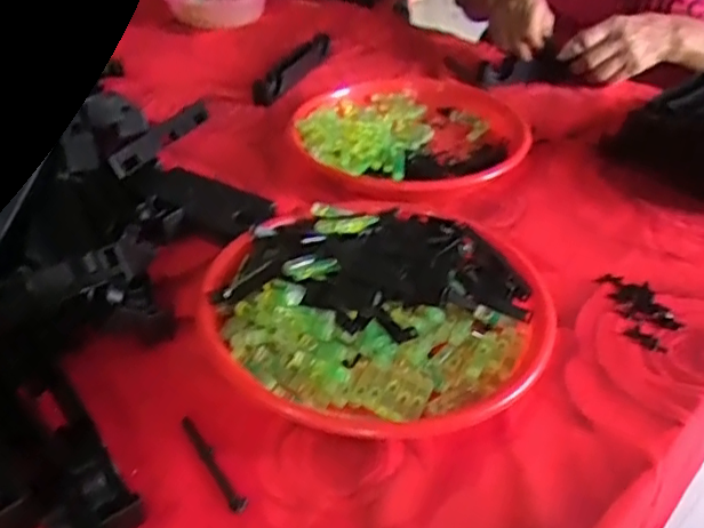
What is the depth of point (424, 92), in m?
0.68
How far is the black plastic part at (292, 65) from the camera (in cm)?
82.9
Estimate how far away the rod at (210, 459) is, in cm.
40.2
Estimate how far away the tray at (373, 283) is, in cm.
48.2
